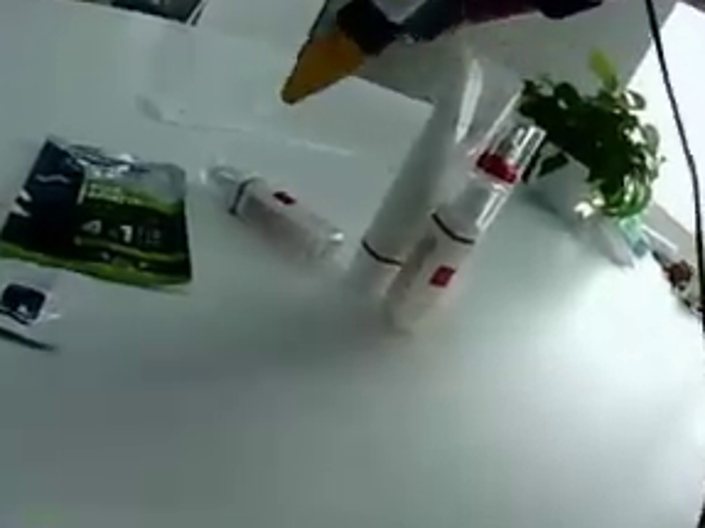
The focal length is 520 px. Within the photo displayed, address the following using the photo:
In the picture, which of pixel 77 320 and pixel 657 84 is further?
pixel 657 84

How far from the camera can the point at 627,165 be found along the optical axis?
973 millimetres

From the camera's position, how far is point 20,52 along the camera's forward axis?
19.08 inches

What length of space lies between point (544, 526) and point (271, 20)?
3.054 meters

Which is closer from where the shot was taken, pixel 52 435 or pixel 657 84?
pixel 52 435

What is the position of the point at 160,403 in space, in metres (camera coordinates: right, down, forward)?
(-0.086, 0.061, 0.215)

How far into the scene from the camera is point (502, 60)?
2768mm

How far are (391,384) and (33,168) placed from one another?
0.283m

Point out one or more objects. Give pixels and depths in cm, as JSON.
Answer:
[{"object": "green packet", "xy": [99, 212], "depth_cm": 30.6}, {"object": "round white table", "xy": [165, 433], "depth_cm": 20.3}, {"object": "white sachet", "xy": [13, 308], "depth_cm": 21.2}, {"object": "small bottle", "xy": [268, 212], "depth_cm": 37.7}, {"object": "red-capped bottle", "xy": [448, 227], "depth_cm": 32.4}, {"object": "potted plant", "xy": [595, 141], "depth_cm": 98.5}]

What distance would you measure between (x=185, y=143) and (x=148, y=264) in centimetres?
20.7

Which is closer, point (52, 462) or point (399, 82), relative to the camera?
point (52, 462)

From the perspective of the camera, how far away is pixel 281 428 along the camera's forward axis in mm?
237

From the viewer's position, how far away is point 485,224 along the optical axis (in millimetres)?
328

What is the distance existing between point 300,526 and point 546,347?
1.100 ft

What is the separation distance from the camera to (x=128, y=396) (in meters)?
0.209

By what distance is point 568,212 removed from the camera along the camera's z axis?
103.9cm

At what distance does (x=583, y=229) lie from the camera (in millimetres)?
1060

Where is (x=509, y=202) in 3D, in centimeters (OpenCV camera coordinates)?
(28.0, -11.3, 89.6)
